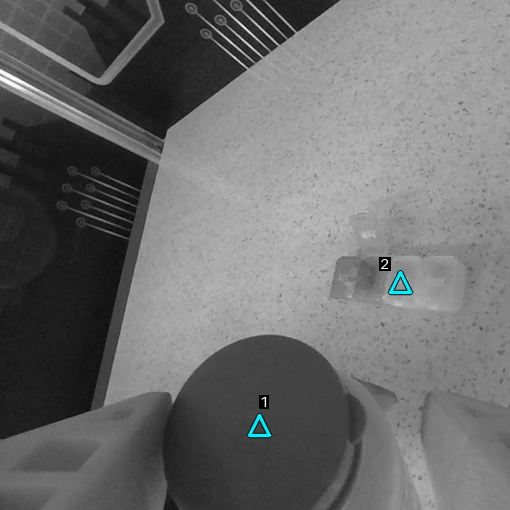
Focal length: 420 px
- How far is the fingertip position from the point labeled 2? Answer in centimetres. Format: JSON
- {"result_cm": 24.8}
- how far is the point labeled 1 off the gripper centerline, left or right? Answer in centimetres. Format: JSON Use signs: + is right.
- {"right_cm": -0.8}
